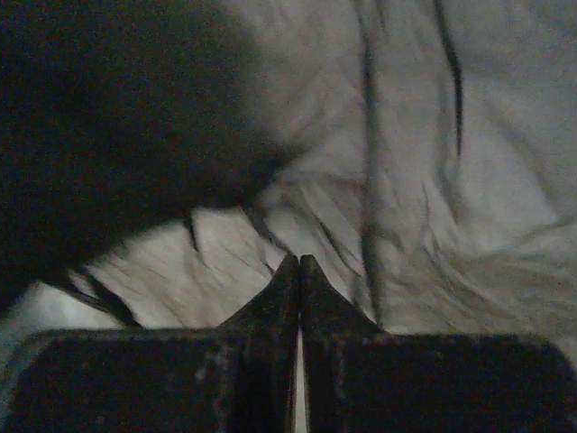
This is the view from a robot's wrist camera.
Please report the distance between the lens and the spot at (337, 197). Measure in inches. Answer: ~7.0 in.
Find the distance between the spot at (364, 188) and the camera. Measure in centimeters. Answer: ~17.5 cm.
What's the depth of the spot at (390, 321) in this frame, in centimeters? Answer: ~17.4 cm.
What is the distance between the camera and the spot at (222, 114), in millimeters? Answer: ~191 mm.
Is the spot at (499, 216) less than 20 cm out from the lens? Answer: Yes.
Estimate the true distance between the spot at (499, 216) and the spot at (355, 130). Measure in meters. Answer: ~0.074 m.
